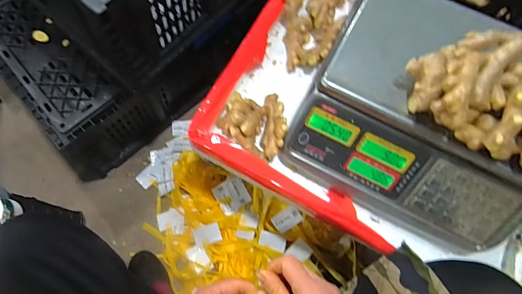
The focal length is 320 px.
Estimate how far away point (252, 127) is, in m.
0.492
